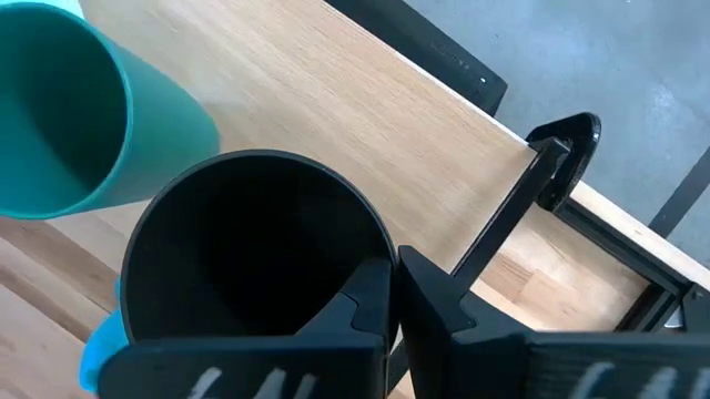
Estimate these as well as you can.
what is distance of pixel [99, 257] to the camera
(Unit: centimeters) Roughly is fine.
39 cm

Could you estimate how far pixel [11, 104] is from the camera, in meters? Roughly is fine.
0.15 m

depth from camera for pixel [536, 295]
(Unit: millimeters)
375 mm

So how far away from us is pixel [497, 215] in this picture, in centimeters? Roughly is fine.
19 cm

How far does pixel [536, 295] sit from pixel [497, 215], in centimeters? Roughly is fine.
23 cm

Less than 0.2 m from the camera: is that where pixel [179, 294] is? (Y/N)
Y

